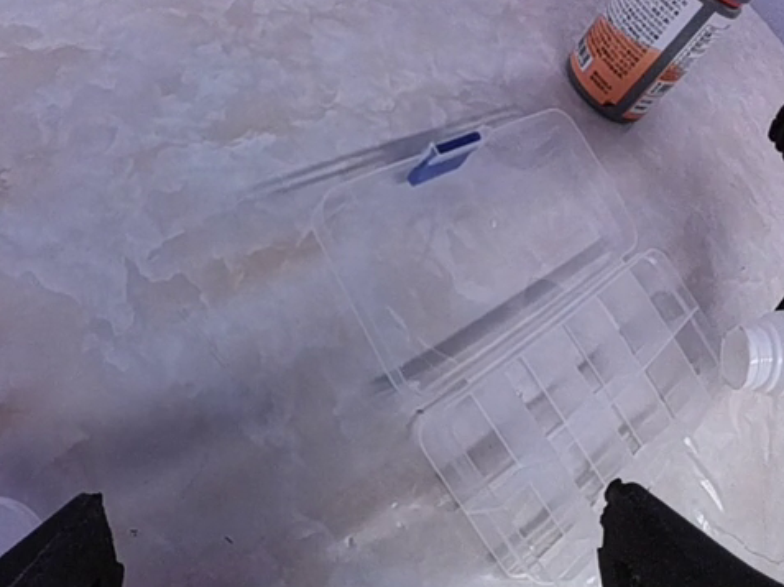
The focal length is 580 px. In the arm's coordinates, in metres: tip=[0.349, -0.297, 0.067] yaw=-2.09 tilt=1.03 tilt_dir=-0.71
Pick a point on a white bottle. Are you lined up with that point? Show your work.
White bottle: at (773, 354)
Going straight down, the gripper lands at: (291, 537)
Error right in the picture ~ 0.162 m
Error up in the picture ~ 0.044 m
Picture right, in the arm's axes = (cos(yaw), sin(yaw)) = (cos(-2.09), sin(-2.09)) = (-0.496, -0.868)
Picture up, in the arm's axes = (-sin(yaw), cos(yaw)) = (0.868, -0.496)
Move = error right * picture right + error up * picture up = 0.162 * (-0.496, -0.868) + 0.044 * (0.868, -0.496) = (-0.042, -0.162) m
New position = tip + move = (0.349, -0.297) + (-0.042, -0.162) = (0.307, -0.459) m
Length of the move = sqrt((-0.042)**2 + (-0.162)**2) = 0.167 m
Lined up (within 0.02 m)? 0.167 >= 0.02, so no
